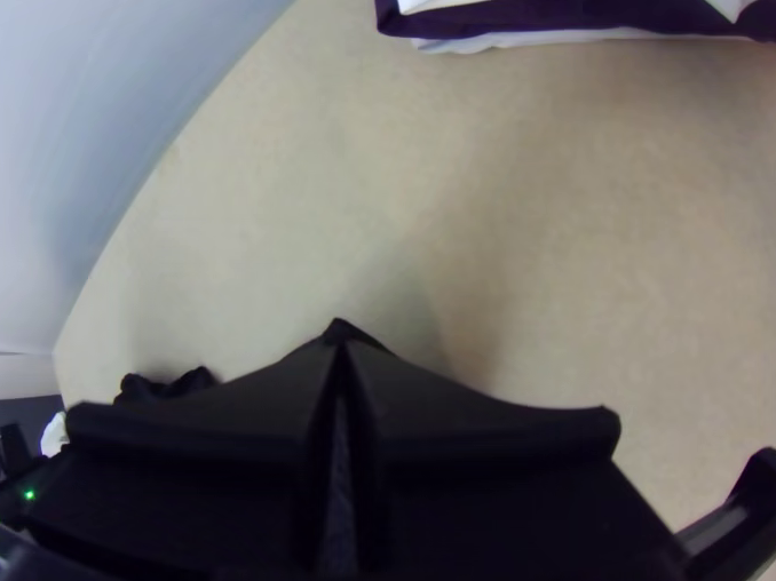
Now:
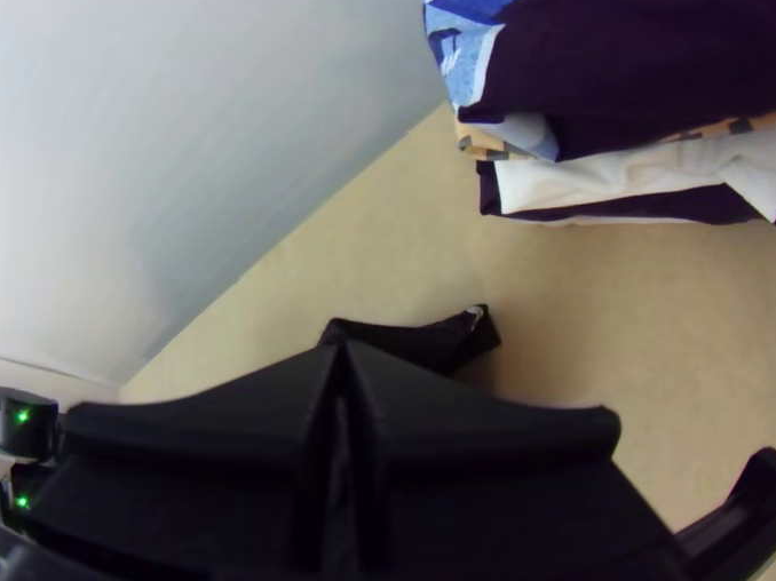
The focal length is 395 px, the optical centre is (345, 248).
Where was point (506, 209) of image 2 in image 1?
[405, 9]
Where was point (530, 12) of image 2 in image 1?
out of view
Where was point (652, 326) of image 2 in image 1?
[612, 151]
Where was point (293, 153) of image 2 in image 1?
[183, 53]
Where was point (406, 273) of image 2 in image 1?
[308, 137]
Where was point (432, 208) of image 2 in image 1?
[329, 64]
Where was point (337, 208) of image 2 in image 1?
[229, 91]
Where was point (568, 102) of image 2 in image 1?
out of view
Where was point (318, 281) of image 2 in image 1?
[216, 172]
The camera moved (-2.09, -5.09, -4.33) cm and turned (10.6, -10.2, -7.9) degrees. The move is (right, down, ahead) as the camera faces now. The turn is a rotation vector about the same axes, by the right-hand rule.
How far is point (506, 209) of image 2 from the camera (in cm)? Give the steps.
In image 1: (405, 9)
Lens distortion: too large to triangulate
Depth by eye ≈ 20.3 cm
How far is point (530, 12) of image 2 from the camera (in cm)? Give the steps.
In image 1: out of view, so can't triangulate
Depth by eye ≈ 12.5 cm
